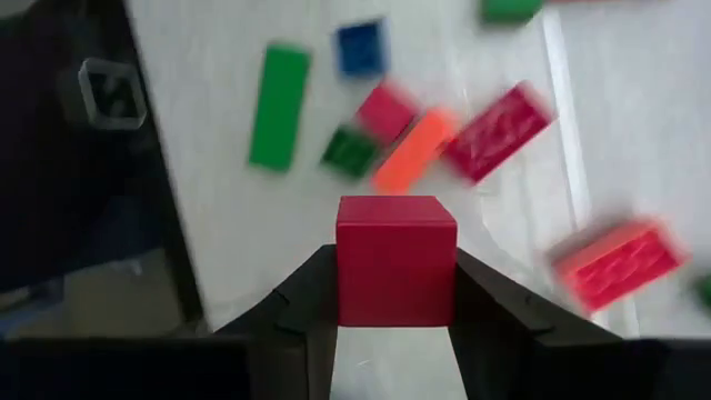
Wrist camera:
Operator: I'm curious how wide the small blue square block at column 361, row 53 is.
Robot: ~2.8cm.
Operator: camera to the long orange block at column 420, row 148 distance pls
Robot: ~22.8cm.
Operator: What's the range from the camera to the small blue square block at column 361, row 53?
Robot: ~23.5cm.
